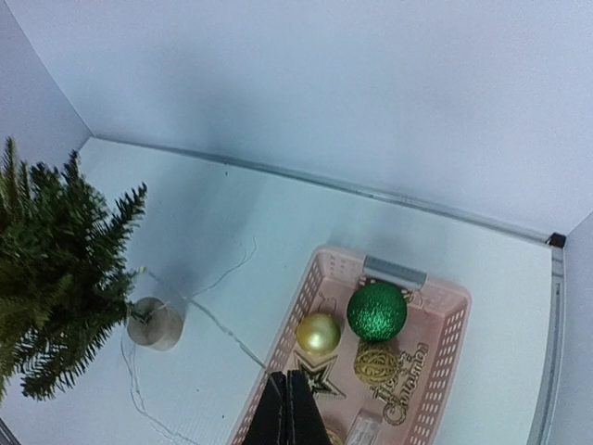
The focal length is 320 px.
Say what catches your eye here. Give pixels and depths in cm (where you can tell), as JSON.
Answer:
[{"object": "pink basket", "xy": [451, 320], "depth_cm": 37.0}, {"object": "thin wire", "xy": [222, 329]}]

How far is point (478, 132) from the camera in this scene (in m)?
0.366

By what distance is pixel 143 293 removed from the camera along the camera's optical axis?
0.491 meters

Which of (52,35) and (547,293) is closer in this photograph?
(547,293)

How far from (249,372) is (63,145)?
735mm

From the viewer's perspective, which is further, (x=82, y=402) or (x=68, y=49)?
(x=68, y=49)

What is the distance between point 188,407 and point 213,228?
29.5 cm

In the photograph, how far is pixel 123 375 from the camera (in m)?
0.420

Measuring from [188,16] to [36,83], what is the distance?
0.498m

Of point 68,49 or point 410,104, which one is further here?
point 68,49

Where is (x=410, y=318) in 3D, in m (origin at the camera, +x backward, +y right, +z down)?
(-0.413, 0.168, 0.134)

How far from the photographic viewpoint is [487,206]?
1.547ft

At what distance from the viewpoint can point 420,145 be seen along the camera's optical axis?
430mm

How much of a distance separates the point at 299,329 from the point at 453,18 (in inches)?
16.00

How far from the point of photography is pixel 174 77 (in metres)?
0.485

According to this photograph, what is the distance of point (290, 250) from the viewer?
19.56 inches

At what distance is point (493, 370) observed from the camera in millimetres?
355

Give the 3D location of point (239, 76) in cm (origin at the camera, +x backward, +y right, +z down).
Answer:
(-44.3, -7.6, -22.1)
